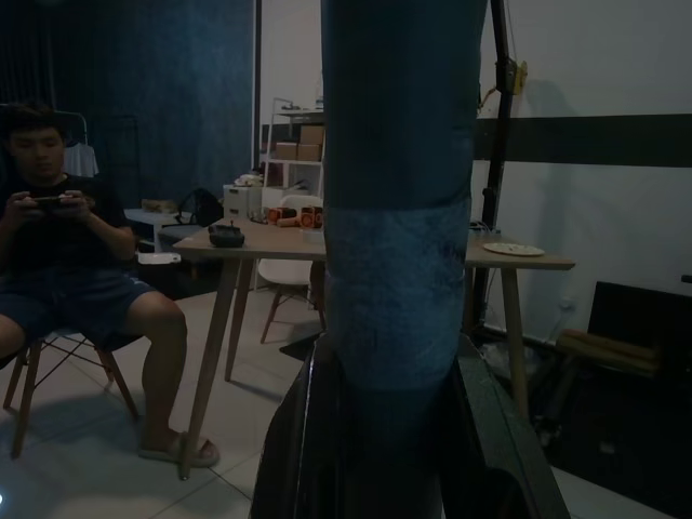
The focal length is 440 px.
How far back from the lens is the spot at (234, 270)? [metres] 1.234 m
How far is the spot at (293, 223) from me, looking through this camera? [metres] 1.571 m
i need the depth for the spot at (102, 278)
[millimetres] 1329 mm
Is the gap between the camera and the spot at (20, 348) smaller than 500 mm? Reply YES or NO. NO
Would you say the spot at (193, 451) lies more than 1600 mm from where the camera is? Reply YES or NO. NO
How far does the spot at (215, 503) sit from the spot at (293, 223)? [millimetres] 889 mm
